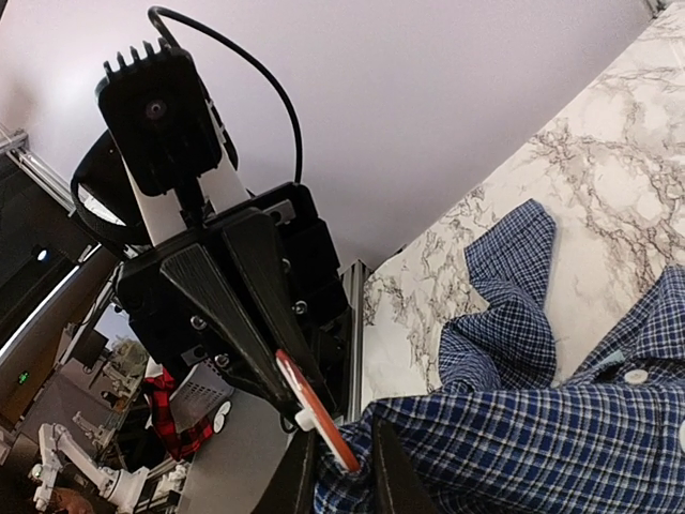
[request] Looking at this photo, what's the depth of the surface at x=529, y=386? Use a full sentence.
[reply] The range from the camera to the surface at x=529, y=386 is 23.9 centimeters.
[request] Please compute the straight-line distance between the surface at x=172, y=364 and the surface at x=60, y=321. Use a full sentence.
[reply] distance from the surface at x=172, y=364 to the surface at x=60, y=321 is roughly 506.3 centimeters
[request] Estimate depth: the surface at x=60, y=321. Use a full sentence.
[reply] The camera's distance to the surface at x=60, y=321 comes out to 379.6 centimeters.
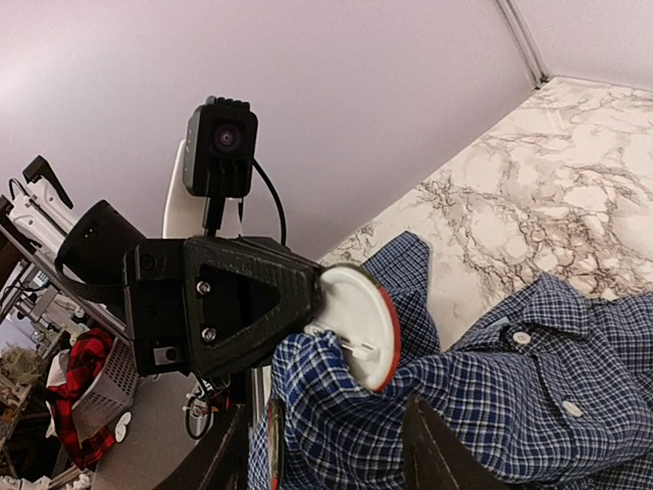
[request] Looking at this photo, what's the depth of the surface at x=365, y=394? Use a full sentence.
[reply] The range from the camera to the surface at x=365, y=394 is 10.0 centimeters.
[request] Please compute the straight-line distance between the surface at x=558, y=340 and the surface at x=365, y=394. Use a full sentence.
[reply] distance from the surface at x=558, y=340 to the surface at x=365, y=394 is roughly 20.8 centimeters
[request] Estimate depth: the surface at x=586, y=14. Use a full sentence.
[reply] The camera's distance to the surface at x=586, y=14 comes out to 36.1 centimeters.
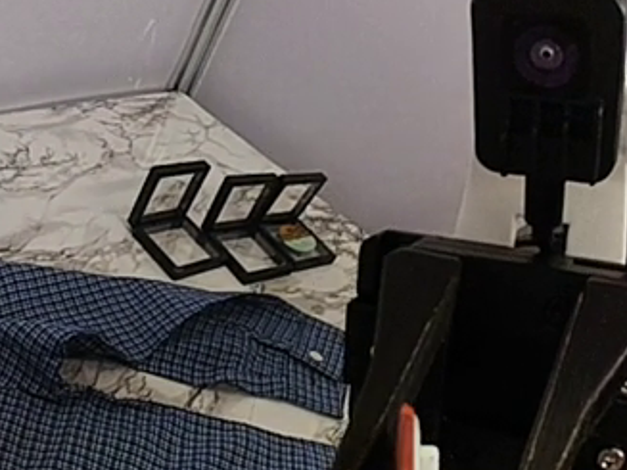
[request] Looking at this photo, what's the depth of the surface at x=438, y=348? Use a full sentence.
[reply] The range from the camera to the surface at x=438, y=348 is 15.3 centimeters.
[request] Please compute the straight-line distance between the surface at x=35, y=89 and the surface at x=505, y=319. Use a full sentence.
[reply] distance from the surface at x=35, y=89 to the surface at x=505, y=319 is roughly 70.2 centimeters
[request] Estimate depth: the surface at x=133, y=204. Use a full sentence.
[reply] The camera's distance to the surface at x=133, y=204 comes out to 64.3 centimeters.
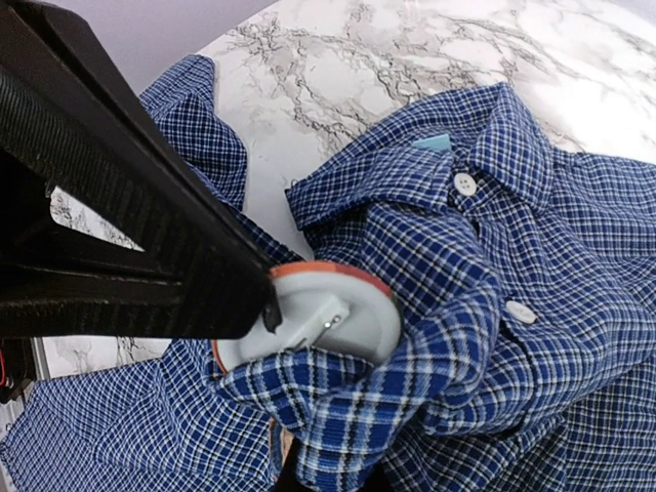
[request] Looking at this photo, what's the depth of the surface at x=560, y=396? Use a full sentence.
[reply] The range from the camera to the surface at x=560, y=396 is 8.6 centimeters.
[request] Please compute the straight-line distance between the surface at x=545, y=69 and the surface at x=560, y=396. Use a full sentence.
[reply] distance from the surface at x=545, y=69 to the surface at x=560, y=396 is roughly 26.3 centimeters
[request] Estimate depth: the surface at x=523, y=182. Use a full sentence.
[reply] The camera's distance to the surface at x=523, y=182 comes out to 15.4 centimeters.
